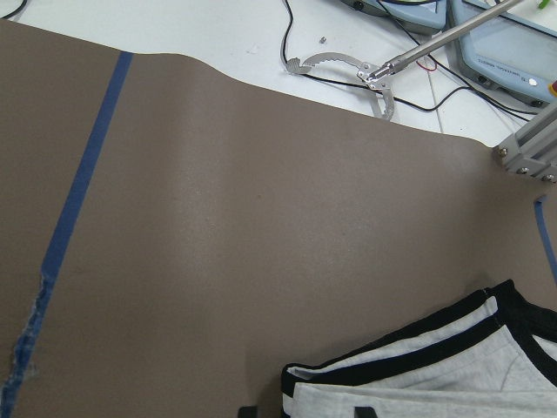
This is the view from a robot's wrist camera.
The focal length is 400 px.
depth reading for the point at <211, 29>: 54.9 cm.
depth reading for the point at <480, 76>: 66.5 cm.
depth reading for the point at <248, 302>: 26.2 cm.
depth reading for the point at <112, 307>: 23.6 cm.
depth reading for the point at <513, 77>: 66.5 cm.
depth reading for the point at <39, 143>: 27.3 cm.
